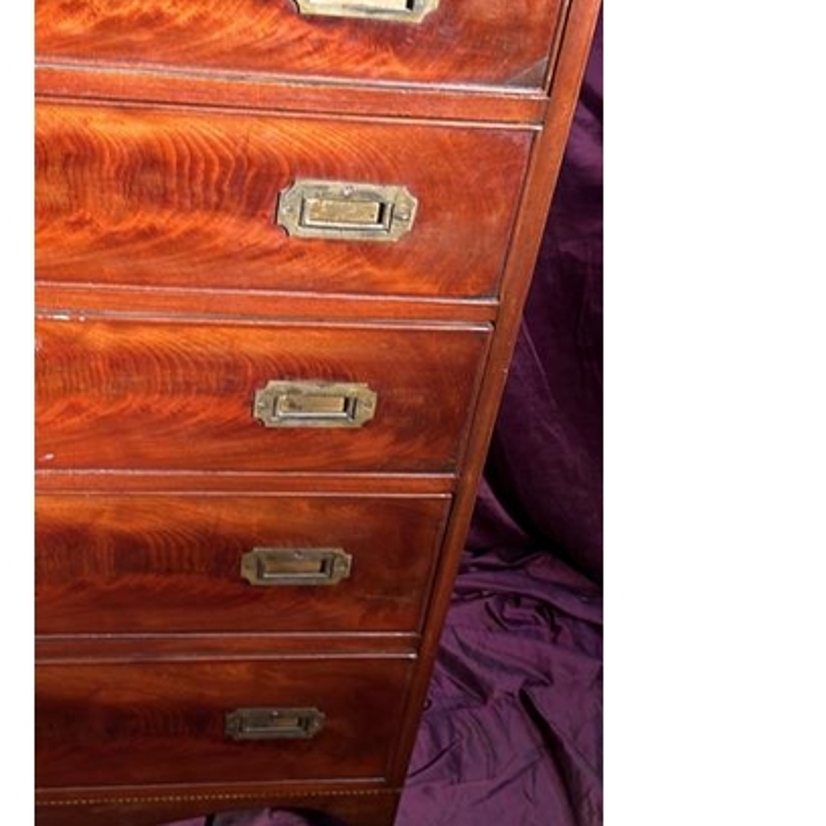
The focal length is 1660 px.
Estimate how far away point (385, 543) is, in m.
1.313
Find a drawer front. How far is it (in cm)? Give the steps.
Pixel: (241, 185)
Endpoints: (39, 193), (513, 213)
Size in pixels = sqrt((513 - 39)^2 + (213 - 193)^2) = 474 px
Real size ≈ 32.5 cm
Distance from the camera = focal length * real size / size in pixels = 1660 * 32.5 / 474 = 113.8 cm
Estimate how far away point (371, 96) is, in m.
1.101
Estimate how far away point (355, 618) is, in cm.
136.2
